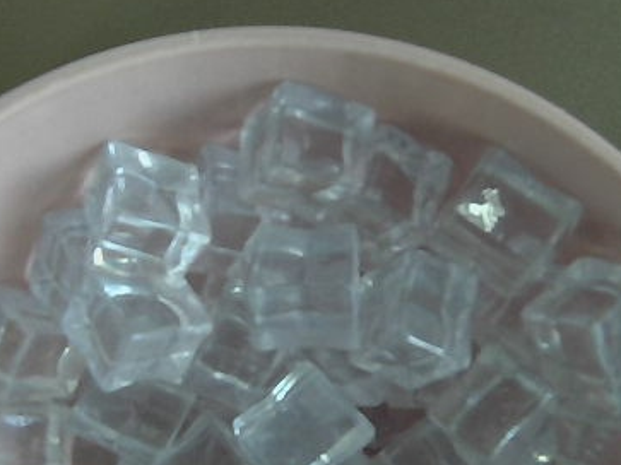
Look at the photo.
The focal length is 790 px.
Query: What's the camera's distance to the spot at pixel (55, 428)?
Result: about 19.6 centimetres
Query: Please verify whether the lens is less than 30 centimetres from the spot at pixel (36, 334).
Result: yes
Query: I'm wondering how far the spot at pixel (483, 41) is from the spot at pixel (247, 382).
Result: about 13.4 centimetres
